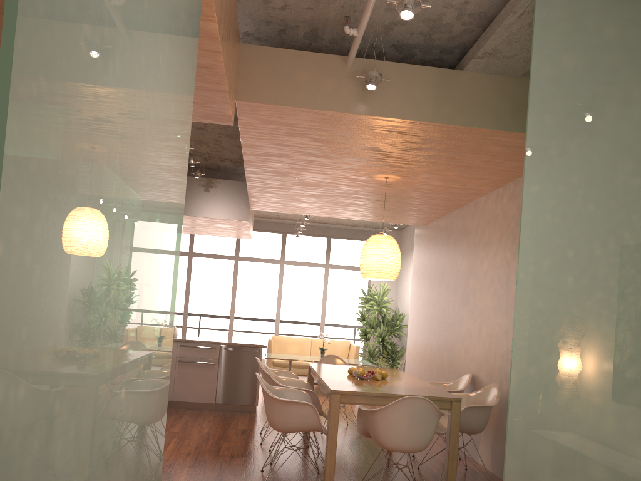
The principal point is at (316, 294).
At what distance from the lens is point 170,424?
244 inches

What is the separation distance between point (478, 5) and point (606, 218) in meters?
1.62

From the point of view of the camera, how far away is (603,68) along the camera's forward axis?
293 cm

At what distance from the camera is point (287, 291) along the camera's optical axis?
1246 centimetres

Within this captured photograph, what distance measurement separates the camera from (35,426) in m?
0.76

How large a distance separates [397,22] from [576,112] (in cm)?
148

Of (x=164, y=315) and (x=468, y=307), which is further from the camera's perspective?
(x=468, y=307)

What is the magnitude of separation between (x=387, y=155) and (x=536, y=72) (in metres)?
1.98

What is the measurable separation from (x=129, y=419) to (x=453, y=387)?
5.19 metres

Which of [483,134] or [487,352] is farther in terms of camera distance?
[487,352]

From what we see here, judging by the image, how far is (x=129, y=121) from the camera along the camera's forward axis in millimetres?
1116

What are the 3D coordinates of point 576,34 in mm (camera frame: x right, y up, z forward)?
(1376, 1370, 2919)

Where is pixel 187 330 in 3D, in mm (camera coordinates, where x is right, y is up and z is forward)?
(-2855, -800, 12224)

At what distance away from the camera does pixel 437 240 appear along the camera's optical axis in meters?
7.54

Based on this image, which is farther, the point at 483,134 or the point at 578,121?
the point at 483,134

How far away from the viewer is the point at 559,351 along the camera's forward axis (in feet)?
9.41

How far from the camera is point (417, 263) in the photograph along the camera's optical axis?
8.44 meters

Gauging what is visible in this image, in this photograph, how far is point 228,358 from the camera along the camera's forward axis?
7.24 metres

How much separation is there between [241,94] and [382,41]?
1.12 metres

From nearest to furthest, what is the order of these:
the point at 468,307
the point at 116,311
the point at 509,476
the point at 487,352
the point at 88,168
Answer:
the point at 88,168 → the point at 116,311 → the point at 509,476 → the point at 487,352 → the point at 468,307

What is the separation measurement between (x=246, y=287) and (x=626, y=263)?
393 inches

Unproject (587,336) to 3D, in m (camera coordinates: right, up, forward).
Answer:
(1.42, -0.22, 2.89)

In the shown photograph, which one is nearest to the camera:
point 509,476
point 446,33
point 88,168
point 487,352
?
point 88,168
